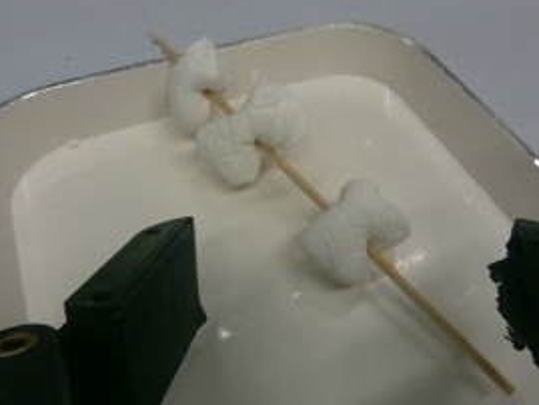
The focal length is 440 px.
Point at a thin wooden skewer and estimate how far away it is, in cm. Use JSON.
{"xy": [467, 345], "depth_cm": 10.5}
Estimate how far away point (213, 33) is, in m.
0.184
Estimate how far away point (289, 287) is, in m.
0.119
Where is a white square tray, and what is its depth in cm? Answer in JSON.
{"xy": [323, 383], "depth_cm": 10.5}
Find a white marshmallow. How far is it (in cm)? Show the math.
Position in the image: (361, 219)
Edges: (323, 269), (386, 199)
Apparent span = √((386 − 323)² + (269 − 199)²) = 94 px
Physical span ≈ 2.5 cm
Depth = focal length × physical span / apparent span = 440 × 2.5 / 94 = 11.7 cm
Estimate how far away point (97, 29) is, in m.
0.182
